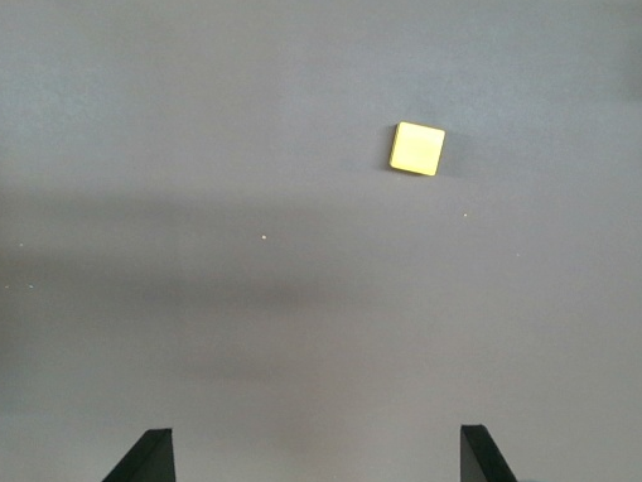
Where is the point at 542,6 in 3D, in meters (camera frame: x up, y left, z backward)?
(0.255, -0.242, -0.524)

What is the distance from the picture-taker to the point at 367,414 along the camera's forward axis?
64.6 centimetres

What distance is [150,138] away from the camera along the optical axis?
1.961 ft

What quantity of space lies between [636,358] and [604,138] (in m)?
0.28

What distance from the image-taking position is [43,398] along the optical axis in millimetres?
689

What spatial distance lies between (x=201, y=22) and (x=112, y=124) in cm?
16.0

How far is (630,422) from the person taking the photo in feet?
2.00

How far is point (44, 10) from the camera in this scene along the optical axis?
0.58 m

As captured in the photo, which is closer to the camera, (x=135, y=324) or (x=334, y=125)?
(x=334, y=125)

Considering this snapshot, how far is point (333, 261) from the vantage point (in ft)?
1.99

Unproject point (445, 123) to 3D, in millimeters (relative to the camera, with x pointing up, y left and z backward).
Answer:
(136, -144, -560)

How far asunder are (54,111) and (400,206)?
0.43 metres

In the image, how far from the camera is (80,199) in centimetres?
62.3

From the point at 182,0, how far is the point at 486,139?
0.38 m

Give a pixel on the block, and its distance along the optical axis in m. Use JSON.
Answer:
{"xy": [416, 148], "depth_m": 0.531}

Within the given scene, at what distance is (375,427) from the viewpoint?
2.131 ft

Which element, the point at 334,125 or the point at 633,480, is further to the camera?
the point at 633,480
